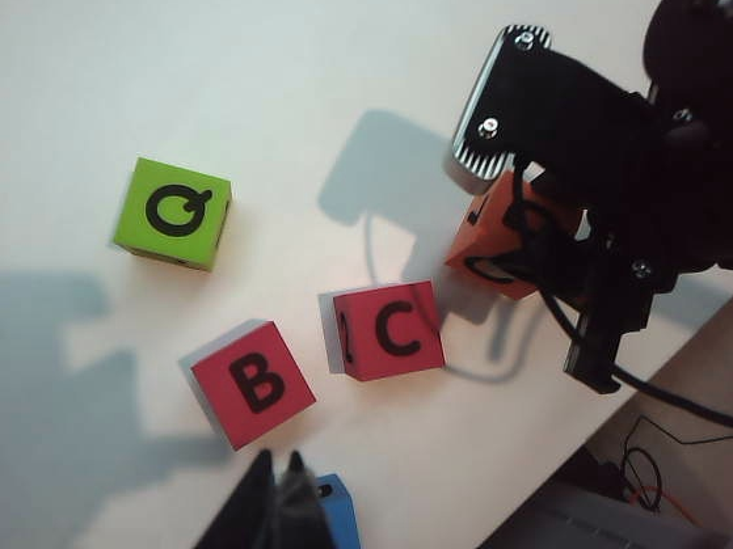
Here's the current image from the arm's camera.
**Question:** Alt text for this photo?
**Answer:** Colorful lettered blocks lie on a white table beside a black robot arm.

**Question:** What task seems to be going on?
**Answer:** A robot seems to be handling or sorting lettered blocks on a table.

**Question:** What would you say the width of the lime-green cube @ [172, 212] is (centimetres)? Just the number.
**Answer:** 5.5

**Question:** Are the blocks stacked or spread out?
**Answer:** The blocks are spread out across the white surface.

